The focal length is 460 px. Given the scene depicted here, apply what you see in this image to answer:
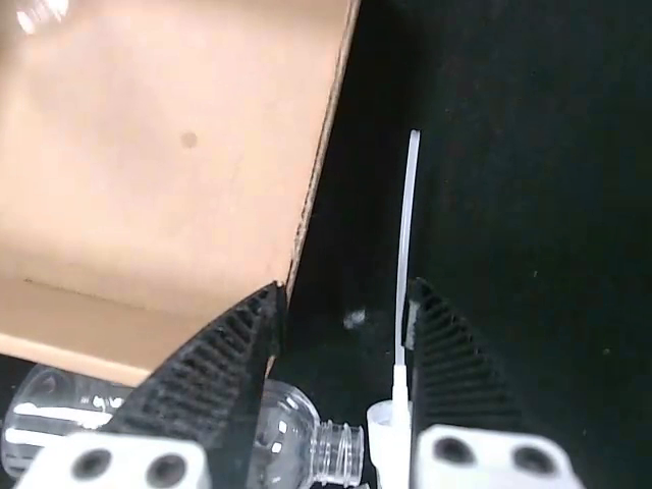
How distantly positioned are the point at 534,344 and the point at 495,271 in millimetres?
31

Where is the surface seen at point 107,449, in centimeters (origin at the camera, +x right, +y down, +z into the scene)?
(-3.5, 3.5, 7.7)

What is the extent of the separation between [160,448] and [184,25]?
158mm

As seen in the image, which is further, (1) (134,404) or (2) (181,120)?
(2) (181,120)

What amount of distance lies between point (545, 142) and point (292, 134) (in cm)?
9.5

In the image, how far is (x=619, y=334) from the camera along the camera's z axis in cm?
17.2

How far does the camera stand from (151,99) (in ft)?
0.590

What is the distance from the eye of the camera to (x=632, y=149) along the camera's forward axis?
17.1cm

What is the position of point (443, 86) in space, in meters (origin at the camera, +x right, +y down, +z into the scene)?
(0.047, -0.058, 0.175)

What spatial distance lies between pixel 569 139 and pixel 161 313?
167 mm

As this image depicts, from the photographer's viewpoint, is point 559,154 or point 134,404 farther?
point 559,154

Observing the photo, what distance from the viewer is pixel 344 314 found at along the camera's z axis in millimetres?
176

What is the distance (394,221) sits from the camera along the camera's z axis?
0.175m

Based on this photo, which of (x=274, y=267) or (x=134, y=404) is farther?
(x=274, y=267)

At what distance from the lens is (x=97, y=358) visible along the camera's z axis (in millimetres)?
130

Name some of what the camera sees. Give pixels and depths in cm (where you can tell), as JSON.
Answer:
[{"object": "cardboard box", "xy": [324, 153]}, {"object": "uncapped bottle", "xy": [306, 448], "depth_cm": 16.0}]

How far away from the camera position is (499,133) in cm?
17.4

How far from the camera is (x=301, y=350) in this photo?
17.6cm
